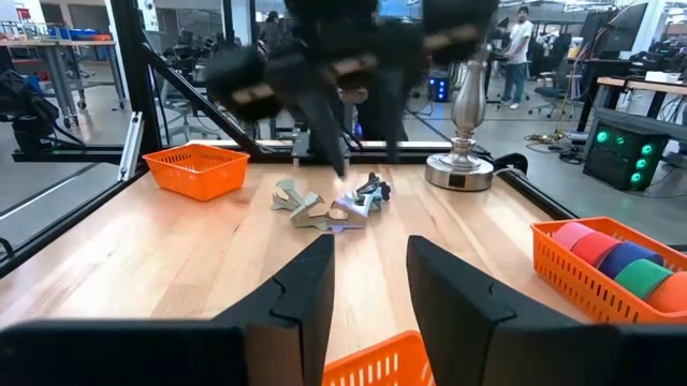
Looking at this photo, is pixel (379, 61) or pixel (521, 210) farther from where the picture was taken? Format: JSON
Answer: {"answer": "pixel (521, 210)"}
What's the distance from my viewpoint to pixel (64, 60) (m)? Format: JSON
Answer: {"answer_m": 3.68}
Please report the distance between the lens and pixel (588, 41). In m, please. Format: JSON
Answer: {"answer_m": 3.61}
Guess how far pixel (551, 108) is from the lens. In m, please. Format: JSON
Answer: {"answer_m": 4.44}
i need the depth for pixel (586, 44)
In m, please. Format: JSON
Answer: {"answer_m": 3.63}
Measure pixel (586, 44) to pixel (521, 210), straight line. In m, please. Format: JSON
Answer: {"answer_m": 4.14}
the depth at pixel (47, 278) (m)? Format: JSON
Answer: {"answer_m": 0.38}
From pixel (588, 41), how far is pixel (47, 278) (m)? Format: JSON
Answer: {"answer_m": 4.65}
